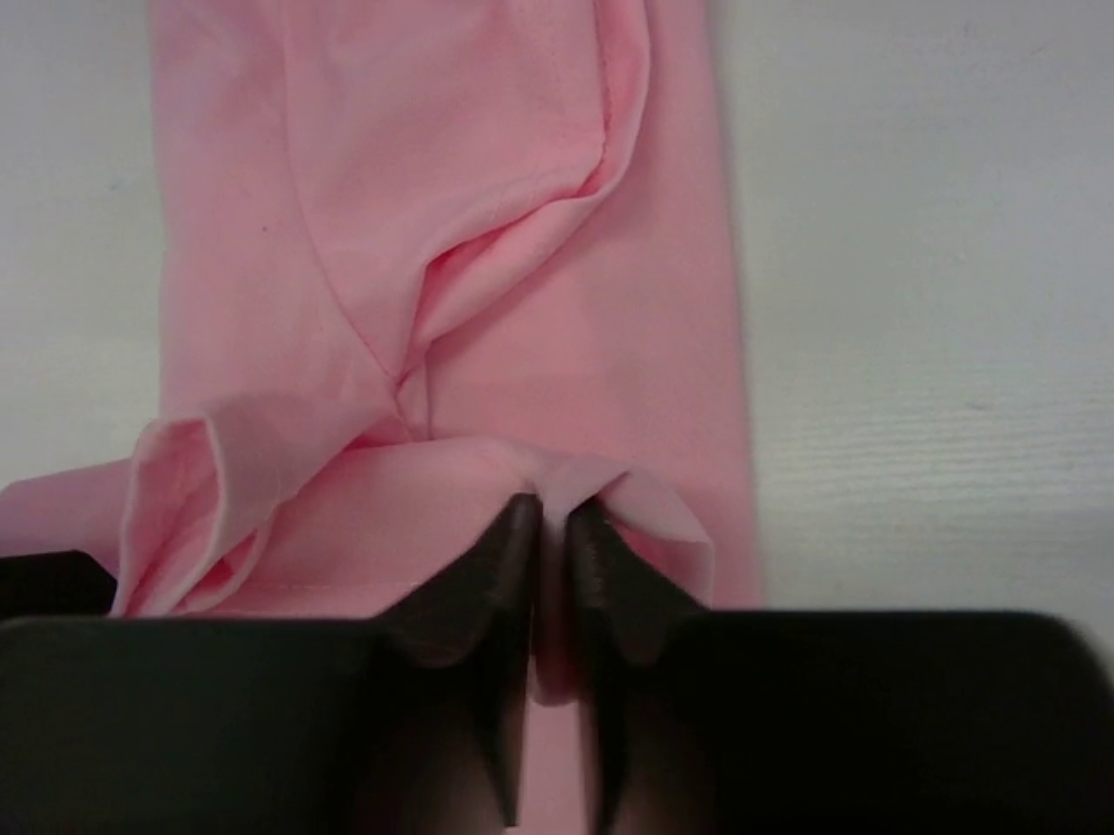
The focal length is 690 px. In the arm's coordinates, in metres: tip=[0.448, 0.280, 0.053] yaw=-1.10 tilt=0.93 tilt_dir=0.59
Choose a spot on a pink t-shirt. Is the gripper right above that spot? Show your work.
Pink t-shirt: pixel (470, 173)
Where the gripper would land: (551, 510)
Error right in the image ~ -0.027 m
Error up in the image ~ 0.089 m
Image right, in the arm's axes = (cos(yaw), sin(yaw)) = (cos(-1.10), sin(-1.10)) = (0.454, -0.891)
Image up, in the arm's axes = (-sin(yaw), cos(yaw)) = (0.891, 0.454)
Move = error right * image right + error up * image up = -0.027 * (0.454, -0.891) + 0.089 * (0.891, 0.454) = (0.067, 0.064) m
Target = tip + move = (0.448, 0.280) + (0.067, 0.064) = (0.515, 0.344) m
Length of the move = sqrt(0.067**2 + 0.064**2) = 0.093 m
Lined up (within 0.02 m)? 0.093 >= 0.02, so no
